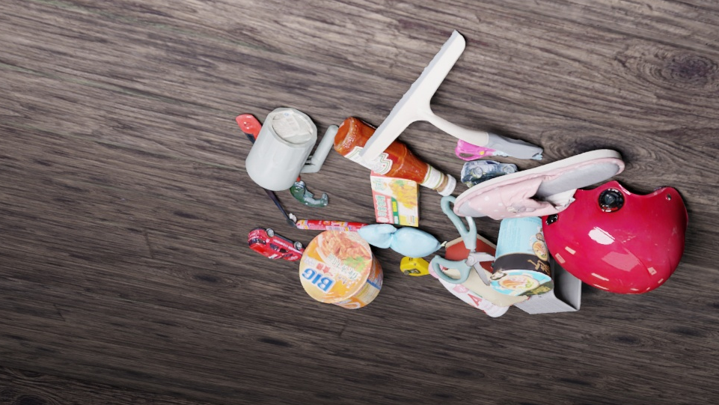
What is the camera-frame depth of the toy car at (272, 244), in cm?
140.2
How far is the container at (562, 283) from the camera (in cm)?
134.3
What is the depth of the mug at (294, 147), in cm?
104.2
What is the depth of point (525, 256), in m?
1.136
